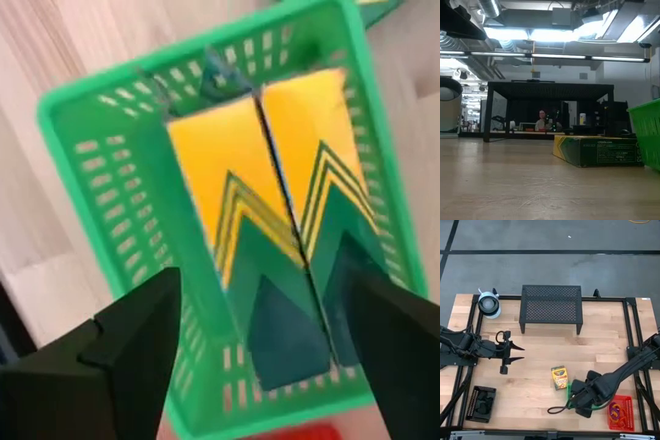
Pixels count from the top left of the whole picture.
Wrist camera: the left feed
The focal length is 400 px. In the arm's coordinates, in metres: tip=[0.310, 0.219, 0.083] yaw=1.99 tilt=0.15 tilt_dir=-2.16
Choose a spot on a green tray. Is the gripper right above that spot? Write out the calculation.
Green tray: pixel (116, 194)
Going straight down, the gripper lands at: (267, 271)
Offset right in the image: about -0.060 m
Offset up in the image: about 0.015 m
Image right, in the arm's axes = (cos(yaw), sin(yaw)) = (cos(1.99), sin(1.99)) = (-0.407, 0.913)
Image up, in the arm's axes = (-sin(yaw), cos(yaw)) = (-0.913, -0.407)
Move = offset right * image right + offset up * image up = -0.060 * (-0.407, 0.913) + 0.015 * (-0.913, -0.407) = (0.011, -0.061) m
Goal = tip + move = (0.310, 0.219) + (0.011, -0.061) = (0.321, 0.158) m
Distance to move = sqrt(0.011^2 + (-0.061)^2) = 0.062 m
Lined up (within 0.02 m)? 0.062 >= 0.02, so no
